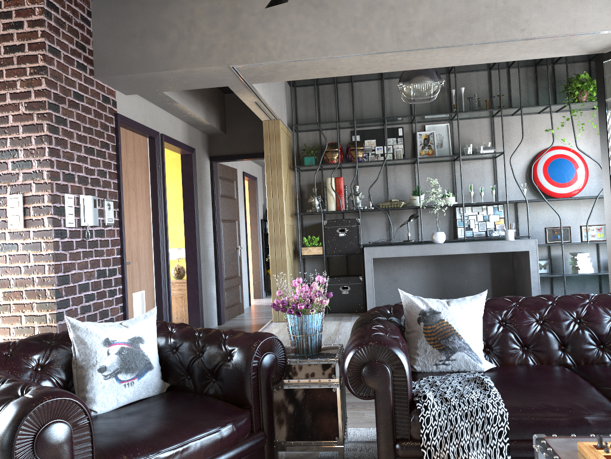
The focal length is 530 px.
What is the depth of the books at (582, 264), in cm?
696.5
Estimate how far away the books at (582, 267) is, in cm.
695.3
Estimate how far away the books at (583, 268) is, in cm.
695.3
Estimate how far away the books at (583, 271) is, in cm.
695.0
